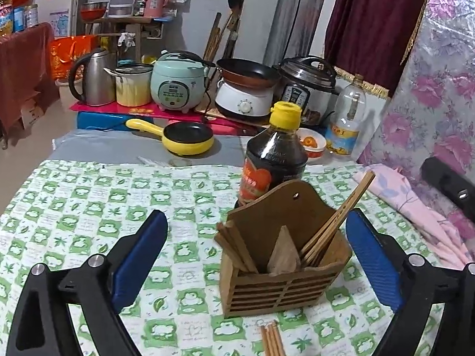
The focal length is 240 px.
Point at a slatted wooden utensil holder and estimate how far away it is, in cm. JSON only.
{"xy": [279, 285], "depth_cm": 23.9}
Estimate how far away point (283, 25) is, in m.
2.000
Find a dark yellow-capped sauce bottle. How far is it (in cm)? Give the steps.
Pixel: (276, 155)
Opposite edges: (270, 190), (286, 102)
Size in pixels = sqrt((286 - 270)^2 + (190 - 102)^2) = 89 px
True size: about 10.0 cm
Depth = focal length * true size / size in pixels = 240 * 10.0 / 89 = 27.0 cm
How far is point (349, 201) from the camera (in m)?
0.271
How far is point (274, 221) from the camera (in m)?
0.267
